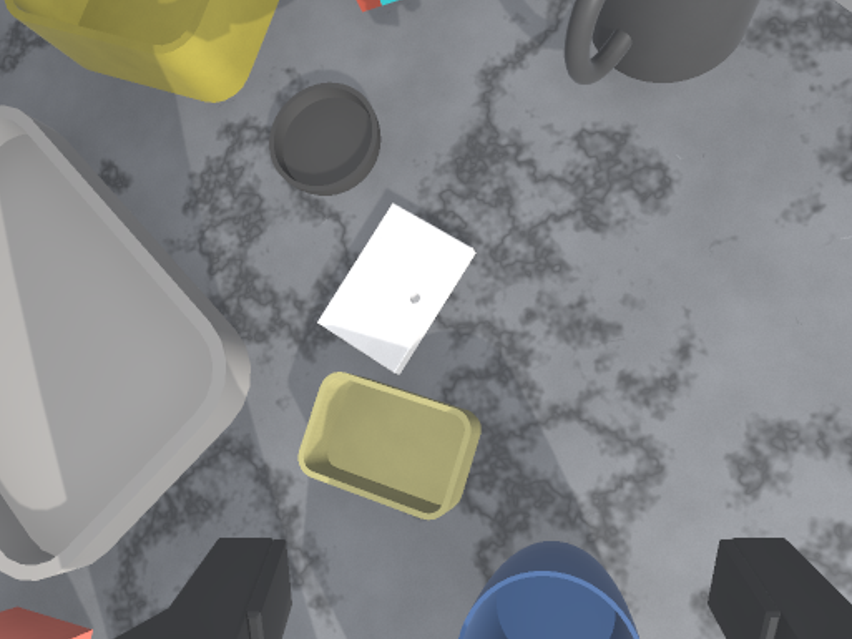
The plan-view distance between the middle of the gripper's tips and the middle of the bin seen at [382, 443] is 69 mm.
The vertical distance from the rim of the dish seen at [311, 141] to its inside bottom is 8 mm.
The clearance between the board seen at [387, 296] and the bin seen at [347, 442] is 6 mm.
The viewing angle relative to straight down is 16°.
